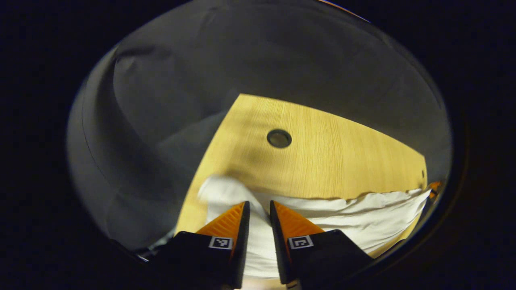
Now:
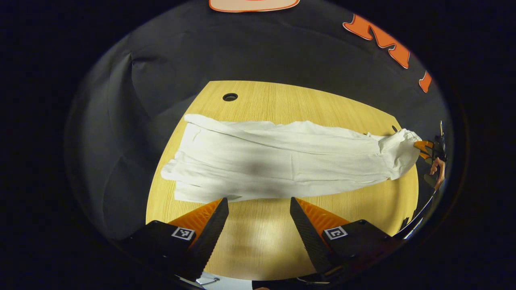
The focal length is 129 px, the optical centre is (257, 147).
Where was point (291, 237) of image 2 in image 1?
out of view
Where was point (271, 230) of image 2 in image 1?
out of view
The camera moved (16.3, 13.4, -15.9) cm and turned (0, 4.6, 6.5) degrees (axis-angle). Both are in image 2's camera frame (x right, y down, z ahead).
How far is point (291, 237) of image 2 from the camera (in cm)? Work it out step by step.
Match in image 1: out of view, so can't triangulate
Depth ≈ 21.5 cm
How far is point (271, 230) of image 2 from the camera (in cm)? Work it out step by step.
Match in image 1: out of view, so can't triangulate
Depth ≈ 22.8 cm
